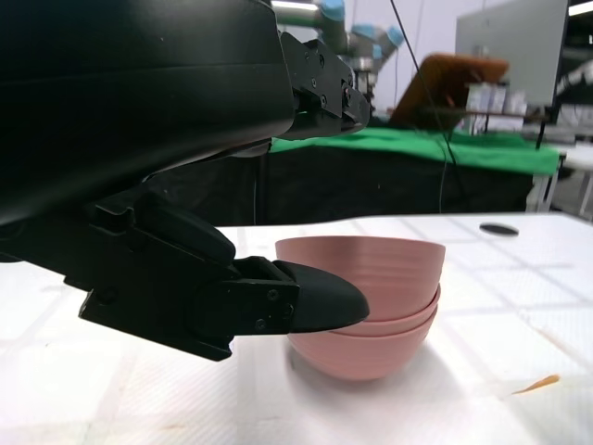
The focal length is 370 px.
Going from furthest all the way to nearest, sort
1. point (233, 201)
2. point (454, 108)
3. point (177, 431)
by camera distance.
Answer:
point (454, 108), point (233, 201), point (177, 431)

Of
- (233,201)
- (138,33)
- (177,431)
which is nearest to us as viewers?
(138,33)

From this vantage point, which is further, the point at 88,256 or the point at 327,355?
the point at 327,355

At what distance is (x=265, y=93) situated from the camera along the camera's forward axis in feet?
0.263

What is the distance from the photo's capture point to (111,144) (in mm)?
61

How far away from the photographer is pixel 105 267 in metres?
0.082

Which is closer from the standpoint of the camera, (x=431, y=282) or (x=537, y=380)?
(x=431, y=282)

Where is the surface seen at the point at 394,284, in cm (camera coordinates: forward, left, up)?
(22.0, -5.5, -3.7)

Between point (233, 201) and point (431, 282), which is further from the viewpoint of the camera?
point (233, 201)

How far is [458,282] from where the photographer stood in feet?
1.351

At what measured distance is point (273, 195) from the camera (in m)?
0.911

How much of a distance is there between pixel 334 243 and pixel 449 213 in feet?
2.654

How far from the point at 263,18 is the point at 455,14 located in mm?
2465

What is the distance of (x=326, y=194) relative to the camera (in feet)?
2.985

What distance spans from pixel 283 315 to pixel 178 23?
0.076 metres

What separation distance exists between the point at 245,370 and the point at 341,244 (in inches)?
4.73

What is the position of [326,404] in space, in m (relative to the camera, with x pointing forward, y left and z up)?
(0.237, -0.016, -0.118)

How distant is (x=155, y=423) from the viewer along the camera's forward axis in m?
0.218

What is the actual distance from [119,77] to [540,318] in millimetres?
400

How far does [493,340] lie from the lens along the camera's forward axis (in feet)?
1.015

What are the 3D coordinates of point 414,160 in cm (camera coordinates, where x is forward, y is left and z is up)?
(89.0, -27.4, 15.0)

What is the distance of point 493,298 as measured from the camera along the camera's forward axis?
1.245ft

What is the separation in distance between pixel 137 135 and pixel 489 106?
3.451 feet
